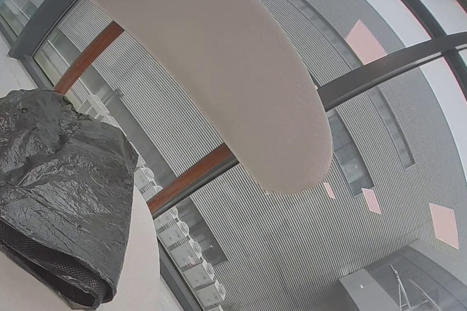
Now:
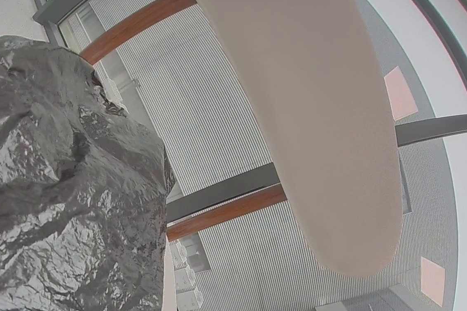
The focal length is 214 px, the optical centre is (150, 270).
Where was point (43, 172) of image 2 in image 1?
[47, 150]
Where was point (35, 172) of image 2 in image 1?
[43, 150]
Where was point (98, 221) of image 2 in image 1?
[76, 168]
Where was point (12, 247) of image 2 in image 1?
[39, 173]
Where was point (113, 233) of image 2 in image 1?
[85, 170]
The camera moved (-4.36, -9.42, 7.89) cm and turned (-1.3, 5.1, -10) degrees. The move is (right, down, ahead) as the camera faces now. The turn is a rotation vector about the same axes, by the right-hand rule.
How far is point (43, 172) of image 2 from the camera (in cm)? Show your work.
In image 1: (47, 150)
Lens distortion: too large to triangulate
Estimated depth ≈ 8.0 cm
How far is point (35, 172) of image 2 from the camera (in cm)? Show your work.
In image 1: (43, 150)
Lens distortion: too large to triangulate
Estimated depth ≈ 7.6 cm
